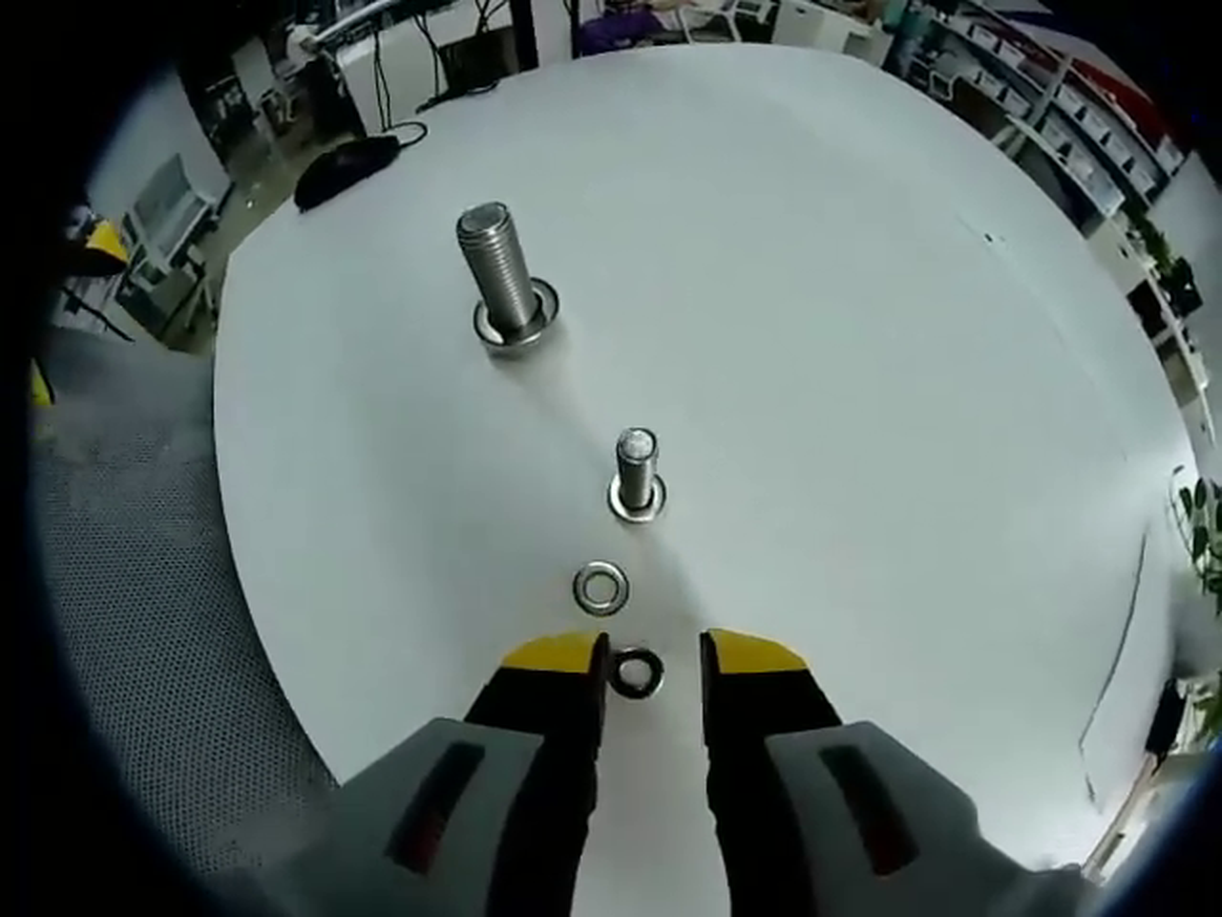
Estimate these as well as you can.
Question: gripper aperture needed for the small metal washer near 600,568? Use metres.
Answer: 0.019 m or so.

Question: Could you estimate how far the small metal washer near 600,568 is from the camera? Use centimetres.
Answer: That's 13.7 cm.

